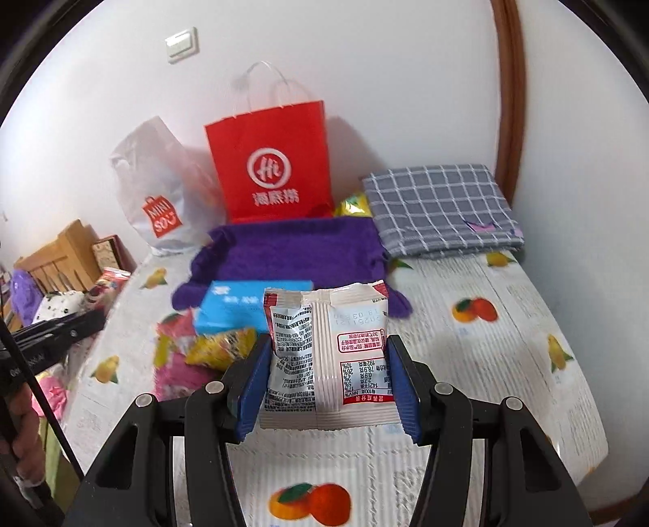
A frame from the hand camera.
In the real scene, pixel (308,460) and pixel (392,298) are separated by 23.7 cm, point to point.
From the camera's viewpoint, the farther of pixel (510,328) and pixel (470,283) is pixel (470,283).
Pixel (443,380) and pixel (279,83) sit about 63.5 cm from each other.
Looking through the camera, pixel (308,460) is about 20.7 cm away.
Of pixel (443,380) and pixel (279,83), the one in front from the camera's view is pixel (443,380).
